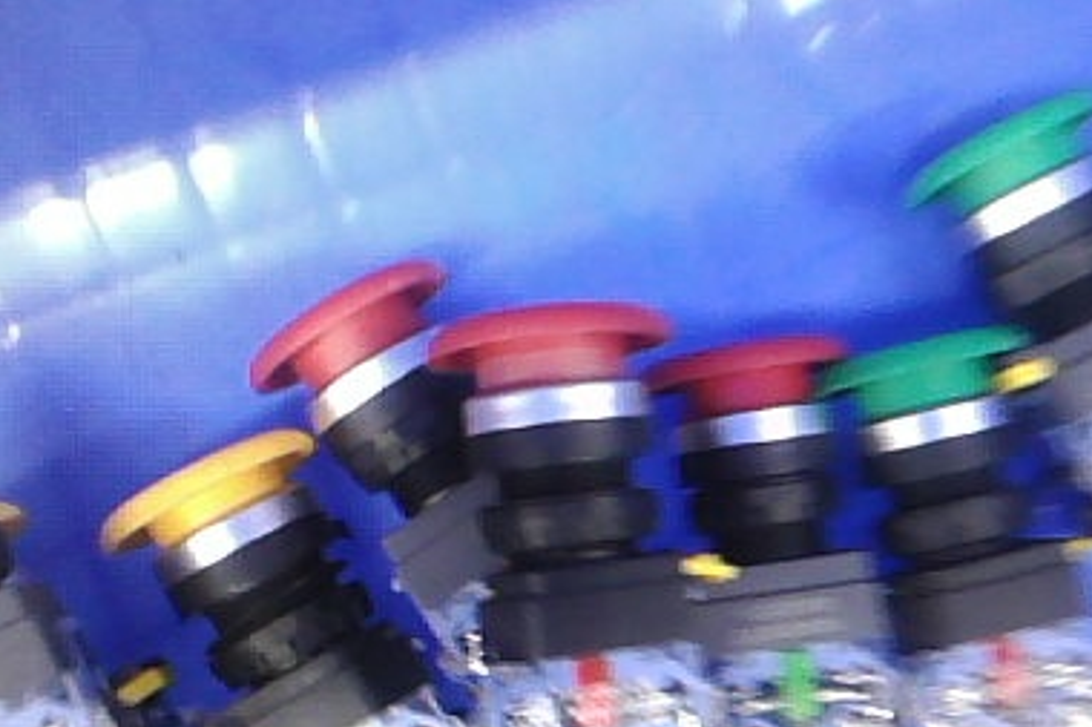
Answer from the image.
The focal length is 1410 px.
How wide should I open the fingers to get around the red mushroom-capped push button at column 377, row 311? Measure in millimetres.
11 mm.
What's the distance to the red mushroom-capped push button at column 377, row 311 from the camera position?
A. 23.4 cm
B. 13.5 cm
A
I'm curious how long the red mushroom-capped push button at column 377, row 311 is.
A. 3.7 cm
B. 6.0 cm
A
